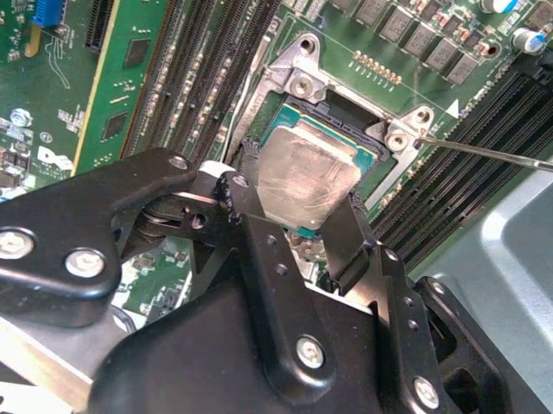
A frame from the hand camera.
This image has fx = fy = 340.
Okay, point x=18, y=134 versus point x=35, y=197: which one's closer to the camera? It looks like point x=35, y=197 is nearer.
What's the camera depth reading for point x=419, y=333? That's 82 millimeters.
Hey, which is nearer the camera, point x=251, y=59 or point x=122, y=236? Point x=122, y=236, it seems.
Please tell me the depth of point x=411, y=159 as seen from the camera. The camera is 151 millimeters from point x=411, y=159.
Between point x=18, y=134 and point x=122, y=236, what's the distance? About 108 millimeters apart.
Is point x=398, y=325 less than 30 millimeters away from where the picture was taken? No.
Distance between point x=398, y=325 and point x=251, y=59 please It's about 104 millimeters.
